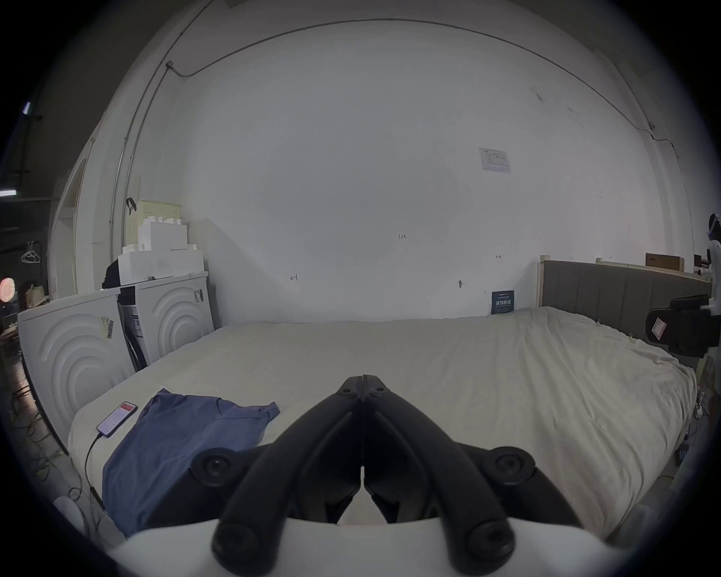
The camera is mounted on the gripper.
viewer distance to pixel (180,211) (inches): 42
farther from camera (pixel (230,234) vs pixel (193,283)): pixel (230,234)
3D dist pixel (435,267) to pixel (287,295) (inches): 35
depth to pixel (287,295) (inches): 50
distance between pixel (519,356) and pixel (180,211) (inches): 79
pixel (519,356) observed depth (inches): 22
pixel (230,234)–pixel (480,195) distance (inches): 64
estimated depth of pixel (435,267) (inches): 46
